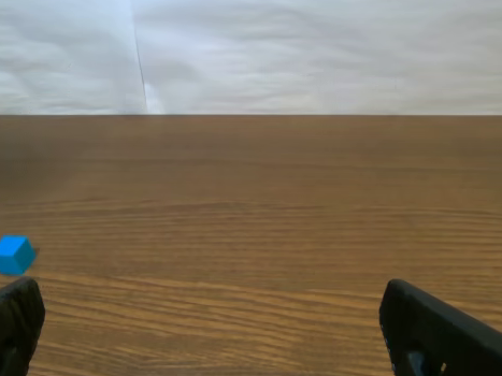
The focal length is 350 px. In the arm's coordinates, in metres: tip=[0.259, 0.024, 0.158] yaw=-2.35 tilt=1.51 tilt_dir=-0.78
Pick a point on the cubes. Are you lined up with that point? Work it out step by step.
Cubes: pixel (12, 256)
Spot straight below the gripper: below the picture
Offset right in the picture ≈ -0.199 m
Offset up in the picture ≈ 0.176 m
Picture right, in the arm's axes = (cos(yaw), sin(yaw)) = (cos(-2.35), sin(-2.35)) = (-0.703, -0.711)
Picture up, in the arm's axes = (-sin(yaw), cos(yaw)) = (0.711, -0.703)
Move = offset right × picture right + offset up × picture up = -0.199 × (-0.703, -0.711) + 0.176 × (0.711, -0.703) = (0.265, 0.018) m
Goal = tip + move = (0.259, 0.024) + (0.265, 0.018) = (0.524, 0.042) m
Length of the move = √(0.265² + 0.018²) = 0.266 m
Lined up (within 0.02 m)? 0.266 ≥ 0.02, so no
